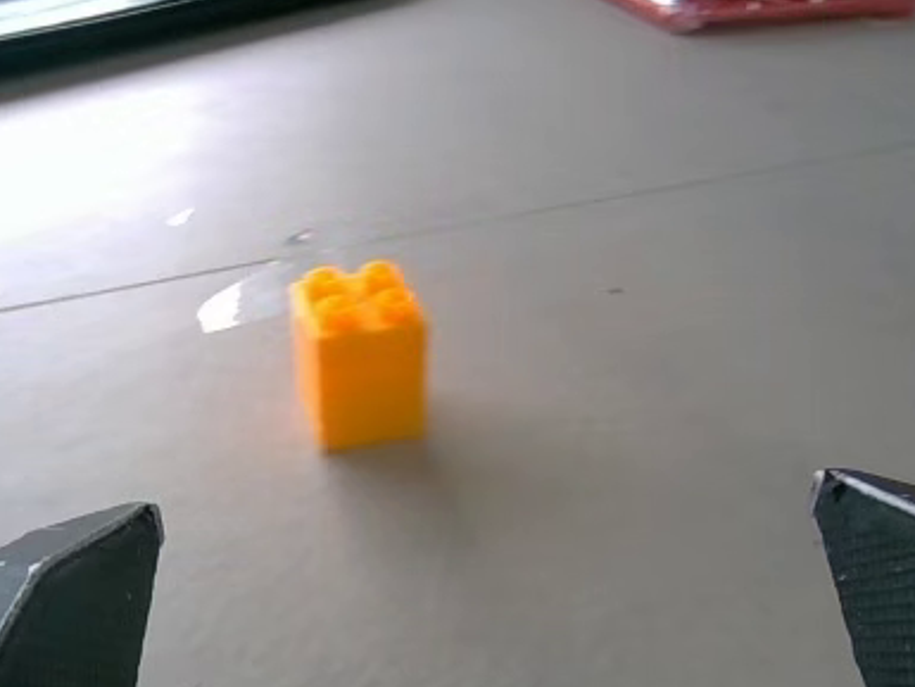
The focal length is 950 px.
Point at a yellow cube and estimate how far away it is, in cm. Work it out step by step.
Location: (360, 353)
Edges: (352, 272), (371, 445)
Apparent size = √((371 - 352)² + (445 - 272)²) = 174 px
Physical size ≈ 4.5 cm
Depth = focal length × physical size / apparent size = 950 × 4.5 / 174 = 24.6 cm
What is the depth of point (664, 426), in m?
0.252
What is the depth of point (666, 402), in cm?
26.1
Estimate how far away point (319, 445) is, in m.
0.246
